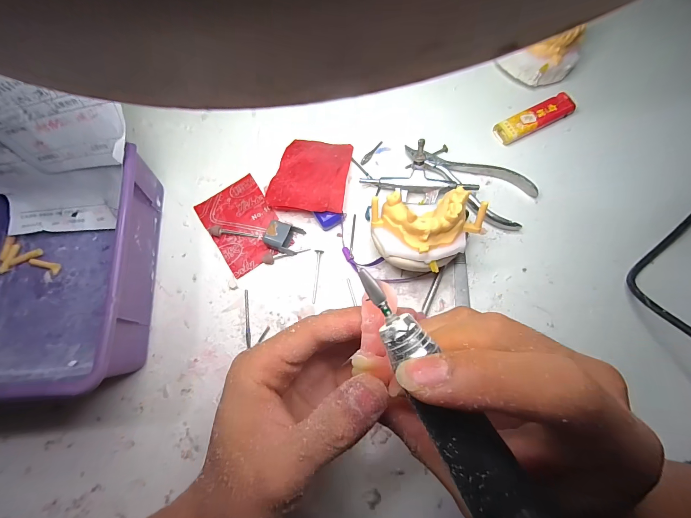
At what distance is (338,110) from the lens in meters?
0.31

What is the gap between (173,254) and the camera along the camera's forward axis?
0.895 ft

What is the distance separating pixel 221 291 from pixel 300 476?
0.570ft

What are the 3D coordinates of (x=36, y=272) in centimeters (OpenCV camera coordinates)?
(-26.6, 1.2, 26.5)

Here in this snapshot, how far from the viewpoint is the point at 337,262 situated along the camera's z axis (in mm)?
266

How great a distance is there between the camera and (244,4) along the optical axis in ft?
0.97

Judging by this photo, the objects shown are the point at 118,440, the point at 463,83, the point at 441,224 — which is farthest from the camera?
the point at 463,83

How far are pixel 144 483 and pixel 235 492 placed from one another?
0.488 ft

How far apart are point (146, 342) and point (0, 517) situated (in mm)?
149

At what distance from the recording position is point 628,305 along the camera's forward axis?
0.831 ft

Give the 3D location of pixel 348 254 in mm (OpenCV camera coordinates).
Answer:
(3, -4, 265)

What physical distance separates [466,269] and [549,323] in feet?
0.26

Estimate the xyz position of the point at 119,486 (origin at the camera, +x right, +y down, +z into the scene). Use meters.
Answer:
(-0.163, 0.164, 0.222)

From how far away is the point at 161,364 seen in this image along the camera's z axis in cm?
24.6

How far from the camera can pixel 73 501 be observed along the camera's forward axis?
0.722 feet

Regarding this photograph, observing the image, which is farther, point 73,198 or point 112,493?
point 73,198

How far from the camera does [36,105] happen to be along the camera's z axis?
0.683ft

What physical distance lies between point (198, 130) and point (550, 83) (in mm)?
360

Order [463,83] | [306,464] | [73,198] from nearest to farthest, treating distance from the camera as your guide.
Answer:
1. [306,464]
2. [73,198]
3. [463,83]

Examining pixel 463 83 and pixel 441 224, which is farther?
pixel 463 83

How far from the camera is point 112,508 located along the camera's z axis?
8.60 inches

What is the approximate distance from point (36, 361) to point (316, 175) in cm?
27.0
